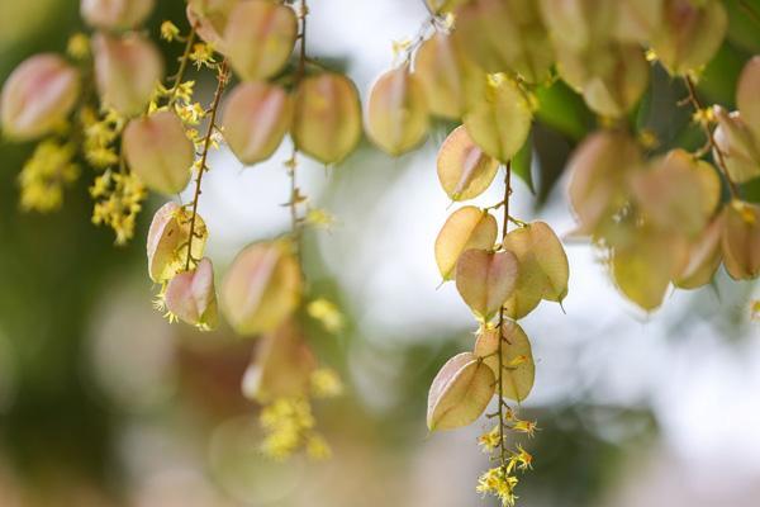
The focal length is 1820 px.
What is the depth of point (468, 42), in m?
0.779
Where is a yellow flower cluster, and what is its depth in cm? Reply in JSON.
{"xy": [118, 203], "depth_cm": 90.0}
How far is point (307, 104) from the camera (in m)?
0.785
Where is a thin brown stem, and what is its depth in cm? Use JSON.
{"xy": [499, 328], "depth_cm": 90.2}
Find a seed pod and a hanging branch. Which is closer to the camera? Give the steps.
Seed pod: at (601, 176), depth ≈ 73.8 cm
Hanging branch: at (205, 151), depth ≈ 88.1 cm
Compare the depths: 73.8 < 88.1
Closer to the camera: seed pod
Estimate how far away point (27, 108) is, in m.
0.792
